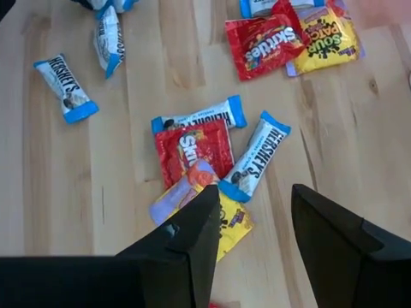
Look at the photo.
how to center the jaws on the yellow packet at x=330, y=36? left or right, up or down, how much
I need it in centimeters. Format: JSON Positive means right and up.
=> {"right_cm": 8.6, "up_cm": 6.8}
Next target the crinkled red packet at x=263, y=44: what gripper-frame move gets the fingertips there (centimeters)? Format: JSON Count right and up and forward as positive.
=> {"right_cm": 1.8, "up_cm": 5.9, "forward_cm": 21.4}
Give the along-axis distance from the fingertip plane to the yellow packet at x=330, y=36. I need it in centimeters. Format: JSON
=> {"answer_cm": 21.1}
